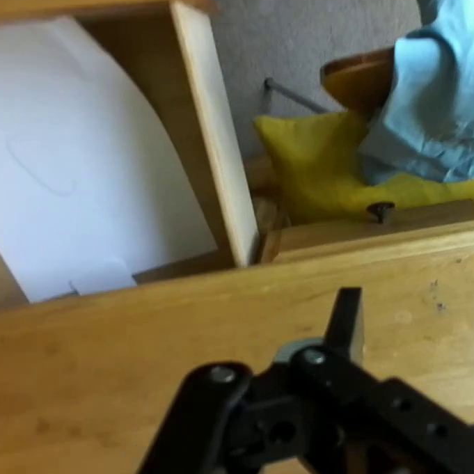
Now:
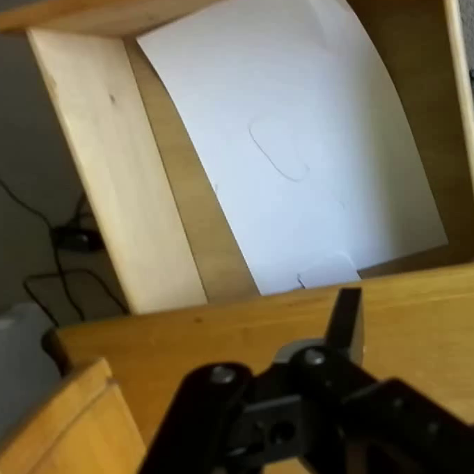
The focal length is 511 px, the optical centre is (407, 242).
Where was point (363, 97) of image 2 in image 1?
[129, 120]
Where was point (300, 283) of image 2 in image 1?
[72, 289]
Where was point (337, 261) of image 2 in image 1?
[111, 267]
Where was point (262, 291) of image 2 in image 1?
[31, 299]
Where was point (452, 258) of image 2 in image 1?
[221, 262]
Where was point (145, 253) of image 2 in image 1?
out of view
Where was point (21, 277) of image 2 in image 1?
out of view
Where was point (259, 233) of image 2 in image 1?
[23, 243]
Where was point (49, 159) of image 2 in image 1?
out of view
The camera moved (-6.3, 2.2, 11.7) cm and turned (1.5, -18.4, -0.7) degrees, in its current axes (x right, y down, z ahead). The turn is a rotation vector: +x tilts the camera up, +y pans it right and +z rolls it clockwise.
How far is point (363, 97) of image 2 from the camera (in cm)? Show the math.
Same point in image 1: (129, 120)
Lens distortion: small
Without the rotation = (129, 120) rotated by (-1.5, 18.4, 0.7) degrees = (318, 144)
Disparity in y = 144 - 97 = 47 px
Pixels from centre = 144 - 242 = -98 px
Depth = (focal length * move down - pixels from centre * move ahead) / disparity = (511 * 2.2 - (-98) * 11.7) / 47 = (1124.2 - (-1146.6)) / 47 = 2270.8 / 47 = 48.3 cm
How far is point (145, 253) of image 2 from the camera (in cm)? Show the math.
Same point in image 1: out of view, so can't triangulate
Depth by eye ~ 48.3 cm
